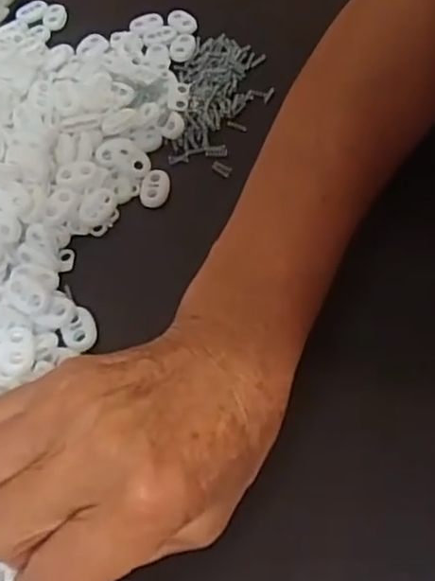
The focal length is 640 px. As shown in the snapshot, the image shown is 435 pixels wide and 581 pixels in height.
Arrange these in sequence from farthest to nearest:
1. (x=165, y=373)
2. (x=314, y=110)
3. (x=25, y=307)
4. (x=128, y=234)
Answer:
(x=128, y=234), (x=25, y=307), (x=314, y=110), (x=165, y=373)

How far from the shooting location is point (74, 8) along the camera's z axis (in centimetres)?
55.4

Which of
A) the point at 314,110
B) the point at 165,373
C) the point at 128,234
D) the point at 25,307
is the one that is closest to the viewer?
the point at 165,373

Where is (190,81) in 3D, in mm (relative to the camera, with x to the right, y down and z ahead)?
(-17, -129, 376)

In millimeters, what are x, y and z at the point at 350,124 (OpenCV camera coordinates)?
(57, -71, 261)

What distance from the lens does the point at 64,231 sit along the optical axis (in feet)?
1.077

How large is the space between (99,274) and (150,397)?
0.112 metres

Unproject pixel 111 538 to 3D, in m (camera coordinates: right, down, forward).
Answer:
(-0.031, 0.071, 0.214)

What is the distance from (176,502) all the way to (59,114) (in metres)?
0.221

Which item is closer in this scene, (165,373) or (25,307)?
(165,373)

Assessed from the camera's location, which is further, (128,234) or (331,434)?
(128,234)

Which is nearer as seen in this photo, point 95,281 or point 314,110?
point 314,110

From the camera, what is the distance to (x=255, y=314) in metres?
0.251

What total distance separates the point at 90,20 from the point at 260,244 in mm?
412

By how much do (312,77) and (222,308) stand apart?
11.5cm

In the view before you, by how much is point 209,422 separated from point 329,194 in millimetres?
100

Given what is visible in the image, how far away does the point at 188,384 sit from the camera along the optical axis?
0.238 m

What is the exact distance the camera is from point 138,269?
0.326 m

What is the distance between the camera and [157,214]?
338 millimetres

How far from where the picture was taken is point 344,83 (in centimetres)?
27.0

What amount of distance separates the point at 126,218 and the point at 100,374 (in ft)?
0.405

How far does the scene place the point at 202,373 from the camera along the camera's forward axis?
24.3cm

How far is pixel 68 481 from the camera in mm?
220
